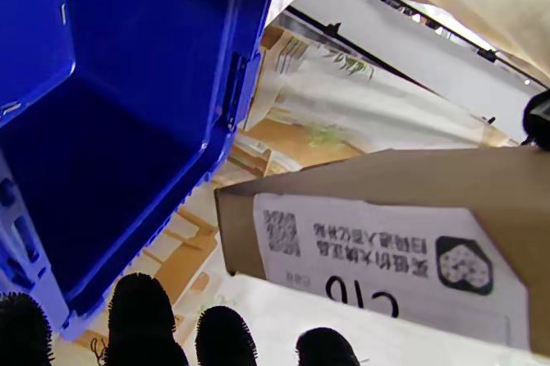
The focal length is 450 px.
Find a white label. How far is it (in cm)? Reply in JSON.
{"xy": [405, 262], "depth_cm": 11.4}
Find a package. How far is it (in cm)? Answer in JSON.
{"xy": [521, 248], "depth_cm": 9.3}
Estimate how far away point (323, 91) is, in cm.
127.5
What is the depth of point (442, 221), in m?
0.103
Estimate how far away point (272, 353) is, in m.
0.636
